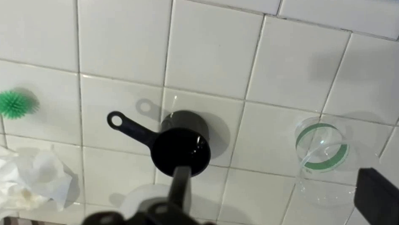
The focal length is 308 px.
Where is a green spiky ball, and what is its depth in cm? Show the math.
Location: (13, 104)
Edge pixels: (13, 90), (13, 118)
Size in the image = 118 − 90 = 28 px
Physical size ≈ 3.6 cm
Depth = focal length × physical size ÷ size in the image = 308 × 3.6 ÷ 28 = 39.6 cm
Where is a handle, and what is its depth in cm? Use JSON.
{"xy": [136, 130], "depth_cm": 37.6}
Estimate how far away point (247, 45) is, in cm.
38.9
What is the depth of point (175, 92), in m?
0.418
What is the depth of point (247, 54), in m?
0.395
